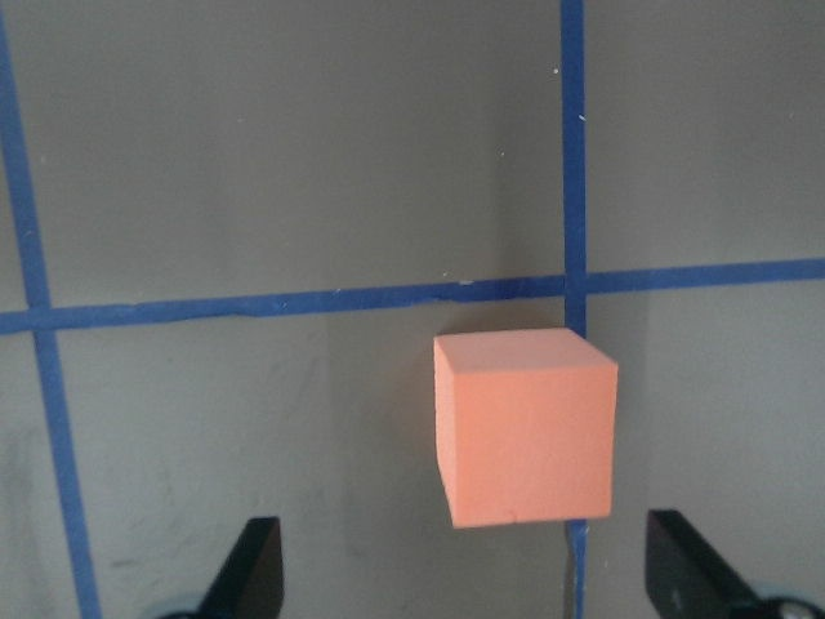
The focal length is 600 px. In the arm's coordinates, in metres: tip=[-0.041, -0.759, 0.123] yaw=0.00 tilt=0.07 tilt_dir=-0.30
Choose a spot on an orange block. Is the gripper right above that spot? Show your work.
Orange block: pixel (525, 399)
Going straight down, the gripper lands at: (425, 405)
Offset right in the picture ≈ 0.033 m
Offset up in the picture ≈ 0.018 m
Picture right, in the arm's axes = (cos(yaw), sin(yaw)) = (cos(0.00), sin(0.00)) = (1.000, 0.000)
Picture up, in the arm's axes = (-sin(yaw), cos(yaw)) = (0.000, 1.000)
Move = offset right × picture right + offset up × picture up = 0.033 × (1.000, 0.000) + 0.018 × (0.000, 1.000) = (0.033, 0.018) m
Goal = tip + move = (-0.041, -0.759) + (0.033, 0.018) = (-0.008, -0.741) m
Distance to move = √(0.033² + 0.018²) = 0.038 m
Lined up (within 0.02 m)? 0.038 ≥ 0.02, so no
